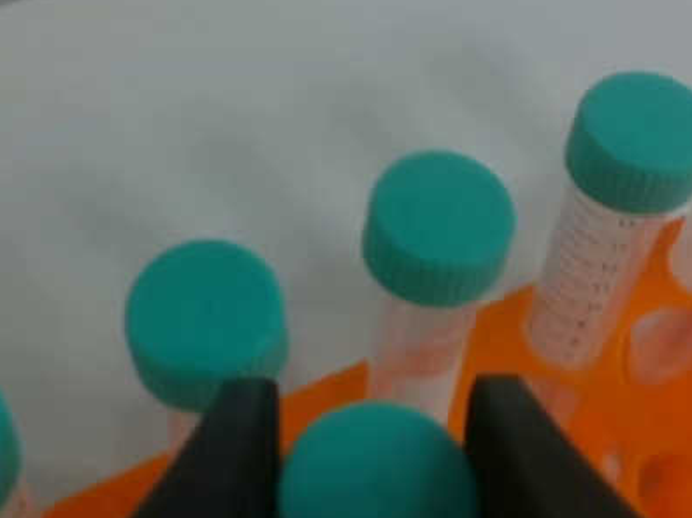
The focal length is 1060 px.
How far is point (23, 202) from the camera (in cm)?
27.7
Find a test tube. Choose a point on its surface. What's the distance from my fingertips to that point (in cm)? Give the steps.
Where the fingertips would meet: pixel (374, 454), depth ≈ 12.4 cm
Test tube: pixel (438, 230), depth ≈ 14.0 cm
Ahead = object depth - fingertip depth = 14.0 - 12.4 = 1.6 cm
Right of the fingertips ≈ 0.9 cm
Down from the fingertips ≈ -2.5 cm
Total distance = √(ahead² + right² + down²) = √(1.6² + 0.9² + (-2.5)²) = 3.1 cm
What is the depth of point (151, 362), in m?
0.125
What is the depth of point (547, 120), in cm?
30.5
